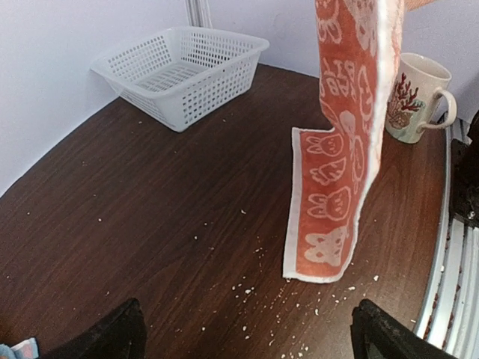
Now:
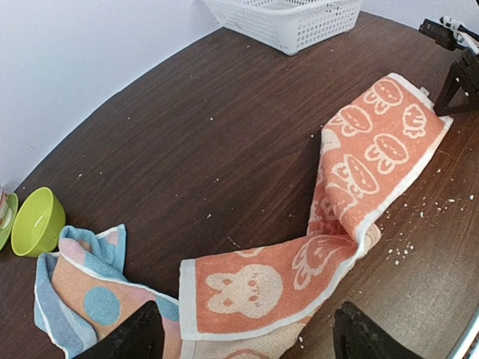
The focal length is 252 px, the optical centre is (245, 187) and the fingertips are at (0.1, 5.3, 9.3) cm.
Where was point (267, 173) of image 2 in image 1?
[152, 284]
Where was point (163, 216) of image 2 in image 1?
[66, 330]
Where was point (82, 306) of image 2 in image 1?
out of view
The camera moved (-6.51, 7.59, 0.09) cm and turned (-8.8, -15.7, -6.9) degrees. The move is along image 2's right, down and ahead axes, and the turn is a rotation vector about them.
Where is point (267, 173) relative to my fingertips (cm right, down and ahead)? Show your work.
Match in image 1: (152, 284)
Lens distortion: too large to triangulate
Depth ~ 29.2 cm
Right of the camera = (x - centre x) * depth / focal length = (267 - 245) * 29.2 / 252 = 2.5 cm
Down from the camera = (y - centre y) * depth / focal length = (173 - 187) * 29.2 / 252 = -1.6 cm
Offset = (right, down, depth) - fingertips = (2.5, -1.6, 29.2) - (0.1, 5.3, 9.3) = (2.4, -6.9, 19.9) cm
Between the fingers? no
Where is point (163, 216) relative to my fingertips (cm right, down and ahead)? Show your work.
Match in image 1: (66, 330)
Lens distortion: too large to triangulate
Depth ~ 29.2 cm
Right of the camera ~ -9.9 cm
Down from the camera ~ 3.5 cm
Offset = (right, down, depth) - fingertips = (-9.9, 3.5, 29.2) - (0.1, 5.3, 9.3) = (-10.0, -1.8, 19.9) cm
Between the fingers? no
